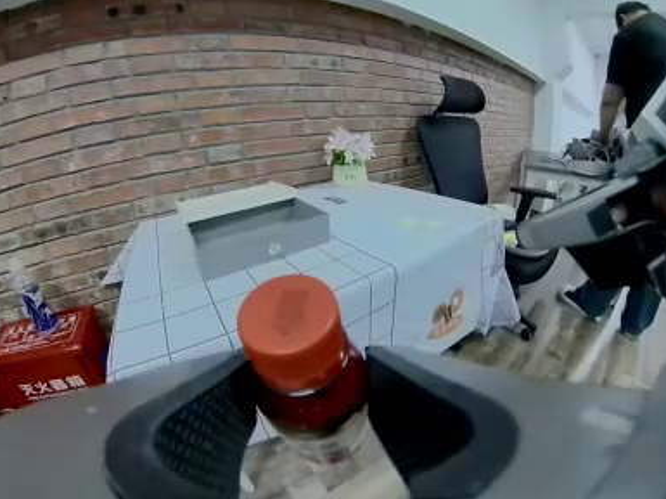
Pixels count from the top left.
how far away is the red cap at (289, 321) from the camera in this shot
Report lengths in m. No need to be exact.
About 0.07 metres.
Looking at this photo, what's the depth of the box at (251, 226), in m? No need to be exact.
About 0.54 metres.
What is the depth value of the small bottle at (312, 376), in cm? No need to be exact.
About 6 centimetres.
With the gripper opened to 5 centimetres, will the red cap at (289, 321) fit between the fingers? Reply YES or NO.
YES.
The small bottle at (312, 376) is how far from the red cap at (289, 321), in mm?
About 17 millimetres.
